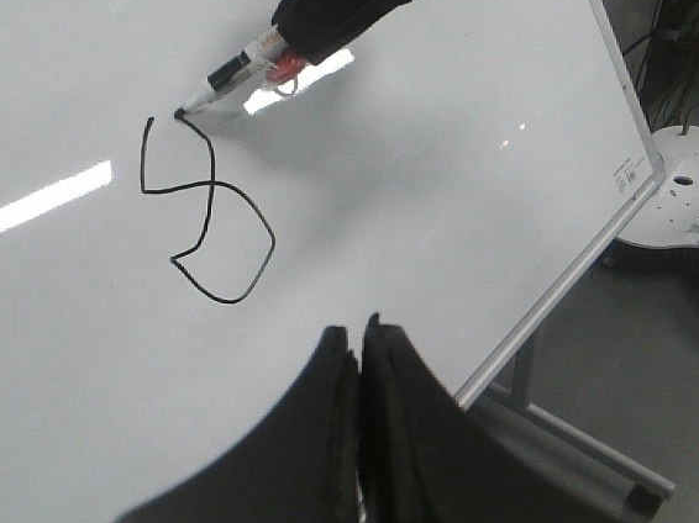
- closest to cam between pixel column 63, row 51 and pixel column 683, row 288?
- Pixel column 63, row 51.
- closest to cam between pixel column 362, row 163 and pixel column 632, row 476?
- Pixel column 362, row 163.
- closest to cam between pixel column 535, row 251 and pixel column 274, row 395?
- Pixel column 274, row 395.
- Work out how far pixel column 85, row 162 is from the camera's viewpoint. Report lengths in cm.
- Approximately 33 centimetres.
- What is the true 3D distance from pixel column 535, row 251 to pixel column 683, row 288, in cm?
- Approximately 151 centimetres.
